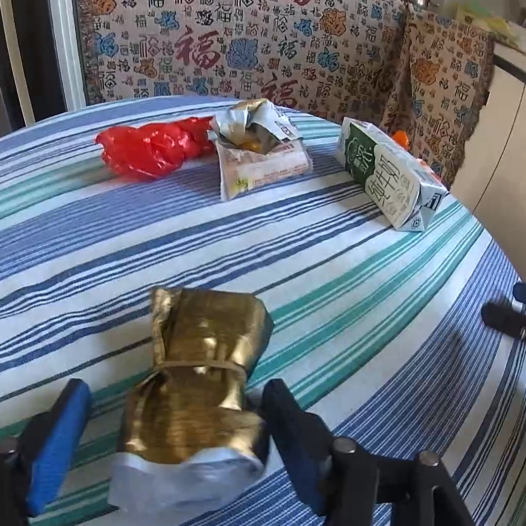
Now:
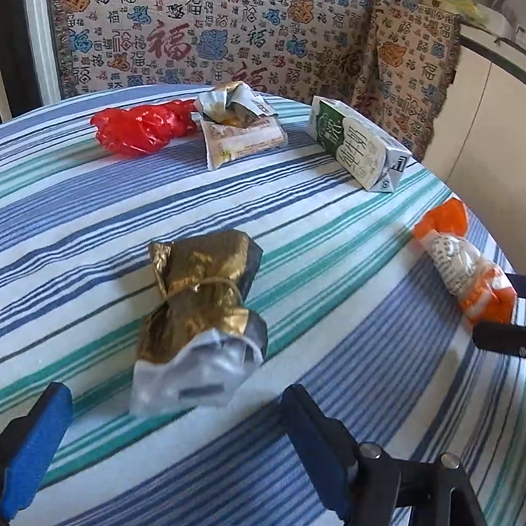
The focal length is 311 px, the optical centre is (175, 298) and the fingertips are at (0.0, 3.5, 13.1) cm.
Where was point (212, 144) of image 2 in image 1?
[227, 172]
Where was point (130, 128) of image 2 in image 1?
[137, 149]
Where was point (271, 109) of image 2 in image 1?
[297, 131]
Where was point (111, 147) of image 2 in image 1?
[117, 170]
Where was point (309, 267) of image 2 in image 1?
[324, 327]
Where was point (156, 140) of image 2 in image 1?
[166, 163]
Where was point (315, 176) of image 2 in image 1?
[340, 212]
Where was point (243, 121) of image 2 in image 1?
[265, 144]
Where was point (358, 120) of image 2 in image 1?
[391, 148]
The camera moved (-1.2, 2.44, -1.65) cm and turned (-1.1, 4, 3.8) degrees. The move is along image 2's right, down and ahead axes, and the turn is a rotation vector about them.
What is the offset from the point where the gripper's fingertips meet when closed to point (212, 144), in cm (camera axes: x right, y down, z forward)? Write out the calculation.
Same point in image 1: (227, 172)
Lens distortion: too large to triangulate
Depth by eye ≈ 21.2 cm
Right of the camera ≈ 2.8 cm
Down from the camera ≈ -11.5 cm
From the fingertips = (right, down, depth) − fingertips = (2.8, -11.5, 21.2) − (0.0, 3.5, 13.1) = (2.8, -15.0, 8.1) cm
Between the fingers? no
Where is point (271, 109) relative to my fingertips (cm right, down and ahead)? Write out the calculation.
Same point in image 1: (297, 131)
Lens distortion: too large to triangulate
Depth by eye ≈ 23.3 cm
Right of the camera ≈ 8.7 cm
Down from the camera ≈ -17.1 cm
From the fingertips = (right, down, depth) − fingertips = (8.7, -17.1, 23.3) − (0.0, 3.5, 13.1) = (8.7, -20.6, 10.2) cm
Between the fingers? no
